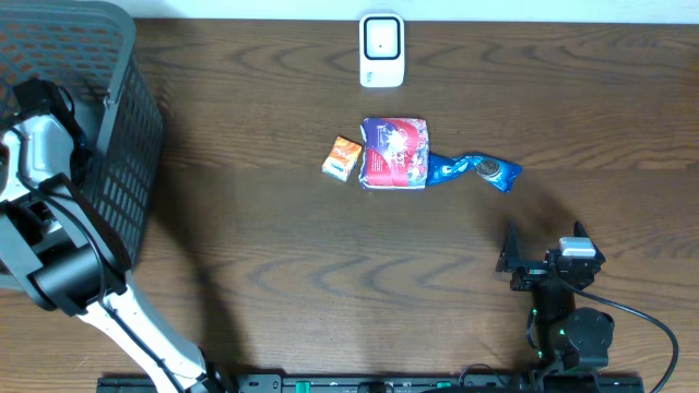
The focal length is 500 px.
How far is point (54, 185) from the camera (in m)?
0.508
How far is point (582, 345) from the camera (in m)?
0.588
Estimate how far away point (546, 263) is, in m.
0.701
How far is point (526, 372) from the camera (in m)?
0.721
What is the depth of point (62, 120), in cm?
67.5
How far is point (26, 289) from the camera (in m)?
0.507
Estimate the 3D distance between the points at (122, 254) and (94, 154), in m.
0.365
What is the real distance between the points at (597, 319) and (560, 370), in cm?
8.3
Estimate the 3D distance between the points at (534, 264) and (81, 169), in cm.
70.6
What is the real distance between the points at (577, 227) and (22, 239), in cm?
71.6
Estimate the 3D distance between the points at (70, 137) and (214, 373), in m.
0.381
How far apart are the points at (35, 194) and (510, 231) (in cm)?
61.1
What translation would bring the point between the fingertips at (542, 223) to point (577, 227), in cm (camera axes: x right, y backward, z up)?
4.7, 1.5, -0.6
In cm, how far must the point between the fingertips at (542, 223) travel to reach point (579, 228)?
5.2
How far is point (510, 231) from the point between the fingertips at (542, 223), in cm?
6.1
